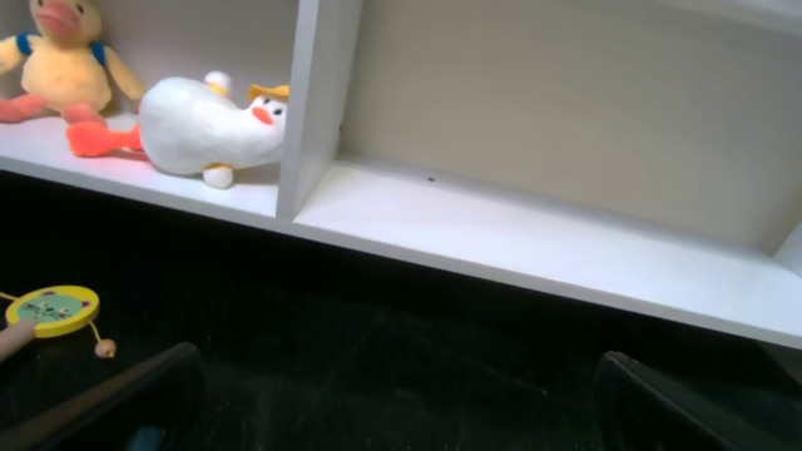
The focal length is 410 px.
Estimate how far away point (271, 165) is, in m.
0.382
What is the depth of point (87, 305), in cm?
29.6
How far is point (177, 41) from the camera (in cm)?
42.3
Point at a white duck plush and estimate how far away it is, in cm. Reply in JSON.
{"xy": [209, 138], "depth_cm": 31.1}
